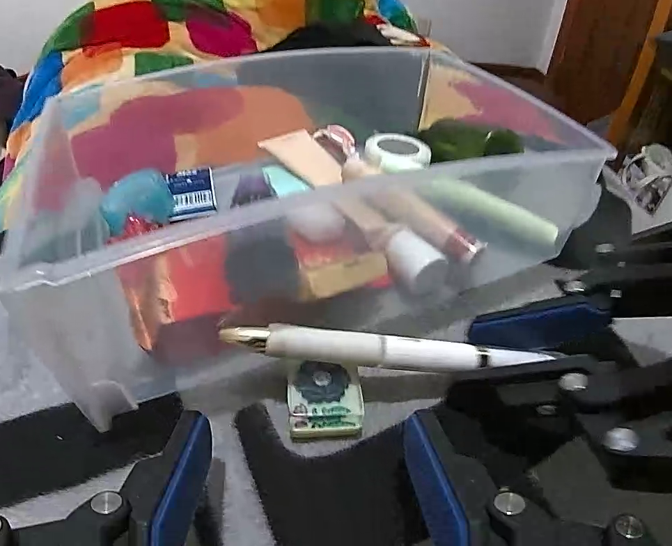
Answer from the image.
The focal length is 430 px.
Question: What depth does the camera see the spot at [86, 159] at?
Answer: 21.4 centimeters

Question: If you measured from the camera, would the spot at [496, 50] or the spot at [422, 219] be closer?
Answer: the spot at [422, 219]

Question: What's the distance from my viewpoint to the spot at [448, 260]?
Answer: 17.2 centimeters

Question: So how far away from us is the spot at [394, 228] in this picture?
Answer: 14.1 centimeters

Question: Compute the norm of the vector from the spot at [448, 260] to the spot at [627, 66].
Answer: 218.4 centimeters

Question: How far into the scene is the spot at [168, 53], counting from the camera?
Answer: 61.1 centimeters

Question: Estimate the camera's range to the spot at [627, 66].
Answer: 153.4 centimeters

